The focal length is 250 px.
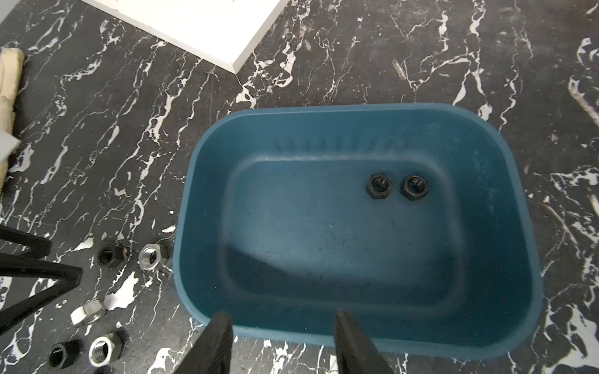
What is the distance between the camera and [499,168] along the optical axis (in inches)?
7.43

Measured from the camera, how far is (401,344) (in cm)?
15.6

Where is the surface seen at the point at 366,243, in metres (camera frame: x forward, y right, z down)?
(0.236, 0.061, 0.049)

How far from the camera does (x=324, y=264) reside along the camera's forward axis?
0.233m

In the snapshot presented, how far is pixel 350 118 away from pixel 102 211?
0.946 feet

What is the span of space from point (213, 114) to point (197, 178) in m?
0.121

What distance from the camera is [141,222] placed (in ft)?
0.866

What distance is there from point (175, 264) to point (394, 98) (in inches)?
10.50

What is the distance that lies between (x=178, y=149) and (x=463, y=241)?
1.005 ft

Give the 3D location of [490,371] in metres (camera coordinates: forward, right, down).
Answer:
(0.204, 0.147, 0.133)

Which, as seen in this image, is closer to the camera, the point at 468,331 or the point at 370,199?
the point at 468,331

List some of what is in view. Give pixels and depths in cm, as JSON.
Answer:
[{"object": "dark blue-green plastic storage box", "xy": [322, 109], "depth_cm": 21.0}]

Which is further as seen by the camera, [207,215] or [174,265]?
[207,215]

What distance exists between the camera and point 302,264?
0.235 meters

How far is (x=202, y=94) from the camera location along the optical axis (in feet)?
1.011

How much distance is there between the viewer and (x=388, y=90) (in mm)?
286

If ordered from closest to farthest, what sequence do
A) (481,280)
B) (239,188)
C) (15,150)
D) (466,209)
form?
(481,280), (466,209), (239,188), (15,150)

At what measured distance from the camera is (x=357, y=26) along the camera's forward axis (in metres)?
0.318
